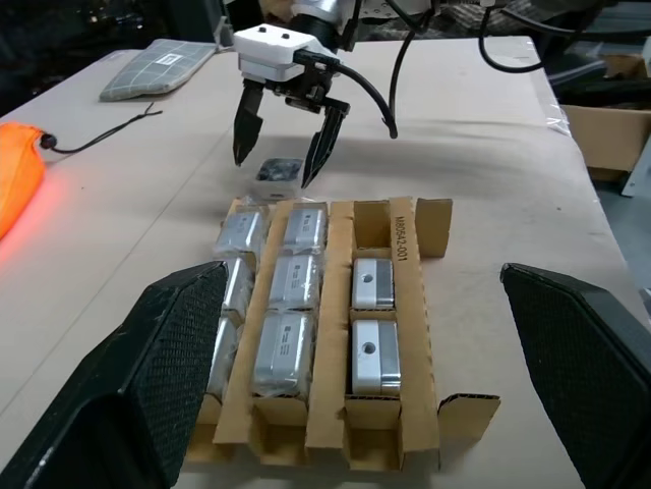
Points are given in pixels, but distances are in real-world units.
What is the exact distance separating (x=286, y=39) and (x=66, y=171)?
1.115 ft

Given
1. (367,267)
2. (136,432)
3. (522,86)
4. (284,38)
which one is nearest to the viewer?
(136,432)

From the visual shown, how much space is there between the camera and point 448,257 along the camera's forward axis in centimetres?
30.3

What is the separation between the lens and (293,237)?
26.5 centimetres

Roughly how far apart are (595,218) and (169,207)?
14.87 inches

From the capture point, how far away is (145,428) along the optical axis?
0.06 meters

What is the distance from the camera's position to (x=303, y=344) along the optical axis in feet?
0.68

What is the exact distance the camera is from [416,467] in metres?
0.20

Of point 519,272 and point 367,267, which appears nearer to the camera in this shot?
point 519,272

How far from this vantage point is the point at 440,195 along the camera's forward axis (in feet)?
1.18

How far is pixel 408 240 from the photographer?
262 millimetres

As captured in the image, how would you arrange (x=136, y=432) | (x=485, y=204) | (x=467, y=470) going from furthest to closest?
(x=485, y=204)
(x=467, y=470)
(x=136, y=432)

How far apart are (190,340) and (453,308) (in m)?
0.22

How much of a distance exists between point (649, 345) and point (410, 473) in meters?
0.17

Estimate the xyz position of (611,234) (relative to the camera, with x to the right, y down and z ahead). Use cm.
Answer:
(22.0, -1.1, 30.4)

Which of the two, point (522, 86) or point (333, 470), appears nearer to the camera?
point (333, 470)

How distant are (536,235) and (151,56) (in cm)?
65.9

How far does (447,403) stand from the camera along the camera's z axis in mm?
179

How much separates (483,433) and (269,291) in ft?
0.46

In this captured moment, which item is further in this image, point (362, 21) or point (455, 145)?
point (455, 145)

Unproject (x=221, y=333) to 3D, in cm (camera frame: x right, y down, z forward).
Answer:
(-5.8, 4.8, 22.5)

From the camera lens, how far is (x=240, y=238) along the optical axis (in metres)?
0.27

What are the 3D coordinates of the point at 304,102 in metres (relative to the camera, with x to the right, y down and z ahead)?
(-0.017, -0.122, 0.333)
